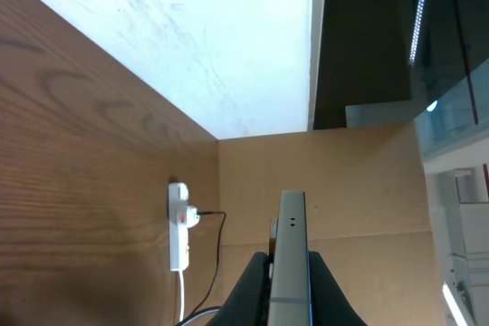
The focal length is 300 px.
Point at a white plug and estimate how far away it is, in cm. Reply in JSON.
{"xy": [184, 217], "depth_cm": 67.7}
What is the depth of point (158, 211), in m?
0.655
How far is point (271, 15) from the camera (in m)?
0.454
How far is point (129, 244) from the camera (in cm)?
53.6
